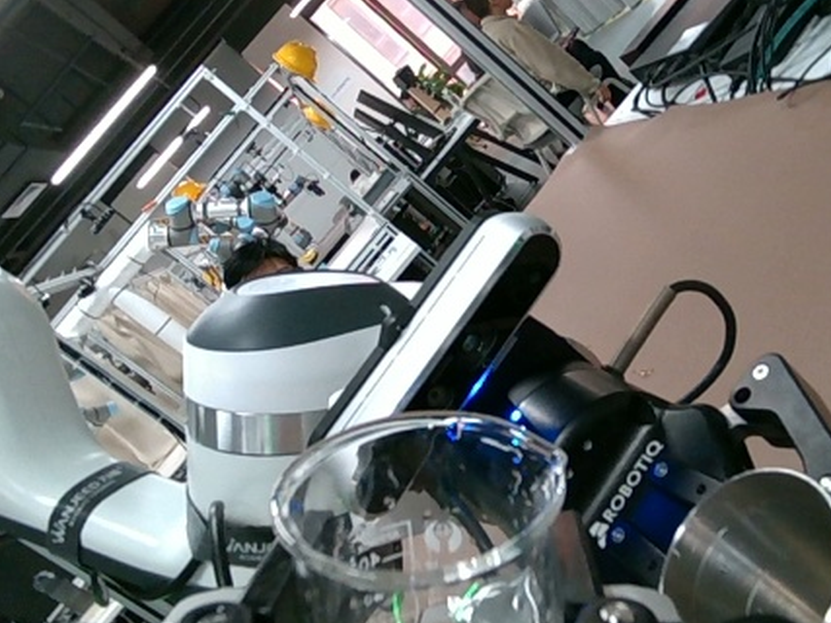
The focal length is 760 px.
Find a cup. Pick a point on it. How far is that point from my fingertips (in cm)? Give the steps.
Where the fingertips would meet: pixel (437, 544), depth ≈ 16.4 cm
Cup: pixel (415, 518), depth ≈ 15.7 cm
Ahead = object depth - fingertip depth = 15.7 - 16.4 = -0.7 cm
Right of the fingertips ≈ -0.4 cm
Down from the fingertips ≈ -0.8 cm
Total distance = √(ahead² + right² + down²) = √((-0.7)² + (-0.4)² + (-0.8)²) = 1.1 cm
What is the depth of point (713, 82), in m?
1.037
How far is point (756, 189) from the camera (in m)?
0.697
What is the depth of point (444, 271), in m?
0.291
